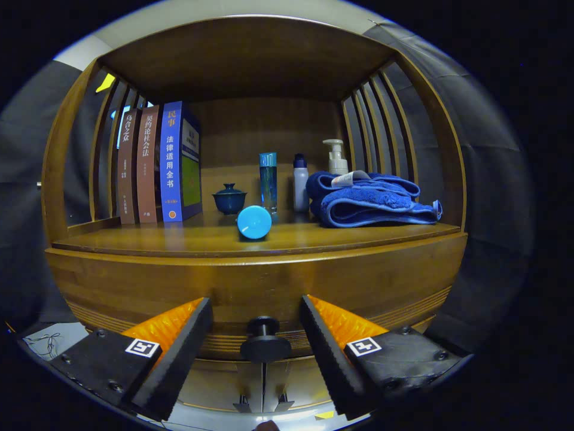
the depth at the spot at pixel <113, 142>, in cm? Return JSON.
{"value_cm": 23}
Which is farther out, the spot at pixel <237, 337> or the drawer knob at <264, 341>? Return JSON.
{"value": "spot at pixel <237, 337>"}
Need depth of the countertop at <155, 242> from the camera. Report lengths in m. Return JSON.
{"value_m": 0.16}
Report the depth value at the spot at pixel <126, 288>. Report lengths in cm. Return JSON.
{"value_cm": 11}
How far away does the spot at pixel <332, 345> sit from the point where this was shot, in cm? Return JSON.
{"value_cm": 7}
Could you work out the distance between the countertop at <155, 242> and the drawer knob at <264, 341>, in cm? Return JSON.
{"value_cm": 14}
